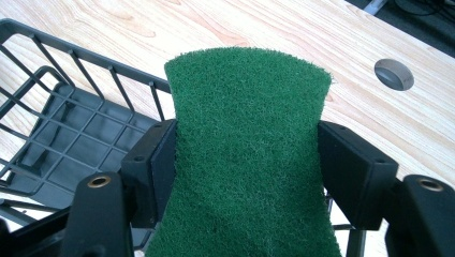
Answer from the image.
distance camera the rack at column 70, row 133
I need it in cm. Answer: 18.7 centimeters
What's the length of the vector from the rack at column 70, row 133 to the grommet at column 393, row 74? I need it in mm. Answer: 370 millimeters
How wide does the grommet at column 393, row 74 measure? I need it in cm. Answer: 5.1 centimeters
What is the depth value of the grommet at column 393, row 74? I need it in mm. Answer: 302 millimeters
